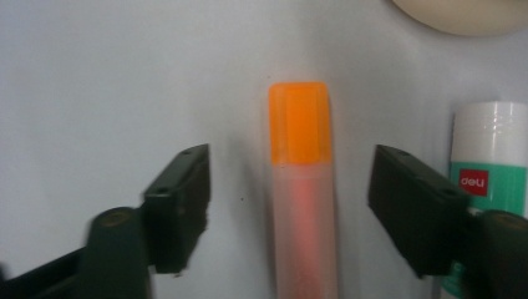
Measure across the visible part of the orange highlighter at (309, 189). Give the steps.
Real size ≈ 2.5 cm
Edge pixels: (272, 191), (332, 189)
Size in the image = √((332 - 272)² + (191 - 189)²) = 60 px
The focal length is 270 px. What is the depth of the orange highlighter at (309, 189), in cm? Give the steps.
Depth = focal length · real size / size in the image = 270 · 2.5 / 60 = 11.2 cm
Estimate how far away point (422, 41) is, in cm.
13.1
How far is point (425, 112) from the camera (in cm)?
13.0
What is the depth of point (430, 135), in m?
0.13
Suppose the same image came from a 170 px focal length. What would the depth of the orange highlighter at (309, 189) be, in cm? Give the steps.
Depth = focal length · real size / size in the image = 170 · 2.5 / 60 = 7.1 cm
